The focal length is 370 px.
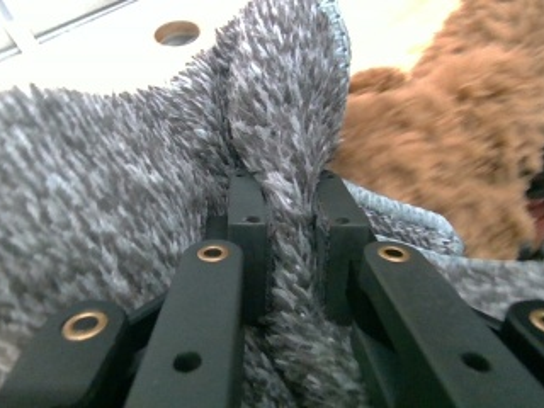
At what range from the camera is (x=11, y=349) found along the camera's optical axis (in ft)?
0.262

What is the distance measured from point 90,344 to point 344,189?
0.070 metres

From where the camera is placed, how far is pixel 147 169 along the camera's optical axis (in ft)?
0.336

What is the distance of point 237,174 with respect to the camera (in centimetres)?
10.4

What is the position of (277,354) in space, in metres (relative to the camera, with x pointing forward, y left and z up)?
(0.088, -0.001, -0.036)

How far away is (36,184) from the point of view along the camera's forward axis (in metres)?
0.085

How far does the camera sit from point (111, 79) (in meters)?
0.335

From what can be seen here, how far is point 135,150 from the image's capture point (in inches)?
4.03

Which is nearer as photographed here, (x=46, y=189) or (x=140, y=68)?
(x=46, y=189)

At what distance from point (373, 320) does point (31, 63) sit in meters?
0.406

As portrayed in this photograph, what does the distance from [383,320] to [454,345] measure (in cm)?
1.5

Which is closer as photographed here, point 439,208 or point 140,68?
point 439,208

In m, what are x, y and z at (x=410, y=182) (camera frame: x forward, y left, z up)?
(0.148, -0.055, 0.008)

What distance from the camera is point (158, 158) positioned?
0.352 ft

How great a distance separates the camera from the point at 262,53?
0.101 metres

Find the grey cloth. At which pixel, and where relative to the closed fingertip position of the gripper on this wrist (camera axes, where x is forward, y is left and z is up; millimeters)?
(68,186), offset (-19, 51, 0)

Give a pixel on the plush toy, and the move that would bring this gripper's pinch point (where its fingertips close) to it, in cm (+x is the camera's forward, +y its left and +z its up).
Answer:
[459, 135], offset (5.2, -7.9, 2.5)

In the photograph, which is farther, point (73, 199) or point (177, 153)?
point (177, 153)
